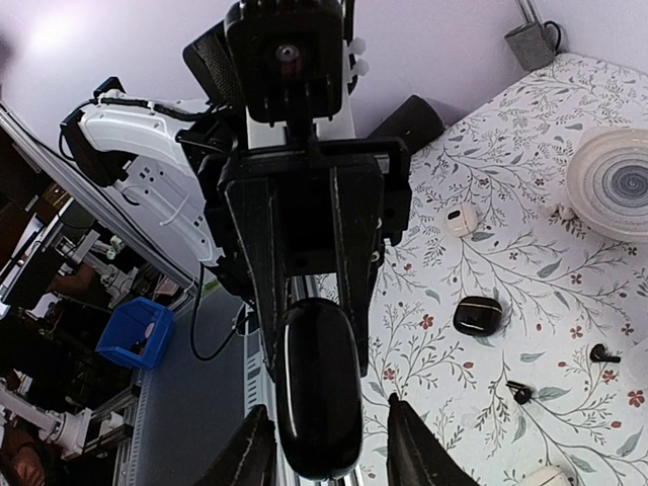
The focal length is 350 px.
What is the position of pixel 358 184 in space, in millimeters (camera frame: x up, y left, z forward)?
(22, -13, 137)

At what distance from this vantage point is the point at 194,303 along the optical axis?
31.51 inches

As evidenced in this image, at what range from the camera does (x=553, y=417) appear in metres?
0.24

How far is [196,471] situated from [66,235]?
0.67 m

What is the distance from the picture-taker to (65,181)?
0.60m

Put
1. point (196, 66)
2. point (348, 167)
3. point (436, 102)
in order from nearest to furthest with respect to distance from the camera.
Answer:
point (348, 167), point (196, 66), point (436, 102)

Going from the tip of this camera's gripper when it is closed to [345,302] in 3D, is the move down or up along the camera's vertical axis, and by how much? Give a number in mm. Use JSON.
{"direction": "up", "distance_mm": 32}

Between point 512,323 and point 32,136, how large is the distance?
36.46 inches

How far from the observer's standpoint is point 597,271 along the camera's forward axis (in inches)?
11.36

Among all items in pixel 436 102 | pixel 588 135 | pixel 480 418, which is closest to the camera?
pixel 480 418

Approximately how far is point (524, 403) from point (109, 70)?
0.81 meters

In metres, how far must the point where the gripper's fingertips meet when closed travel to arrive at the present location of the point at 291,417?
0.02

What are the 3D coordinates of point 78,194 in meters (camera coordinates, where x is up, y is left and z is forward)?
(0.102, 0.546, 0.624)

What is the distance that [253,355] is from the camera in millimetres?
547

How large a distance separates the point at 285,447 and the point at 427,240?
1.427 ft

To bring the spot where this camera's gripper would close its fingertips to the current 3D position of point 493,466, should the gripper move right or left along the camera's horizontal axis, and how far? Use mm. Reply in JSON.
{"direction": "right", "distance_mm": 151}

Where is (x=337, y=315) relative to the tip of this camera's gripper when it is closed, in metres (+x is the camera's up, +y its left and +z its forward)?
(0.030, -0.002, 0.008)

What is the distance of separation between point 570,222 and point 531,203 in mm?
67

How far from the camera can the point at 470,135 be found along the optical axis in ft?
1.90

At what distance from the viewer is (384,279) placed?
48.7cm

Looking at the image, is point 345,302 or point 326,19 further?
point 345,302

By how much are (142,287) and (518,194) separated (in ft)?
4.17

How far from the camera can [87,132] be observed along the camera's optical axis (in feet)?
1.03

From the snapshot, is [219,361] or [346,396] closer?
[346,396]

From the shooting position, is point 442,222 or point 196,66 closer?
point 196,66

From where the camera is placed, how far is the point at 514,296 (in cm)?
34.2

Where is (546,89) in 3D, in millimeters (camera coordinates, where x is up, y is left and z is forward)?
(285, -416, 517)
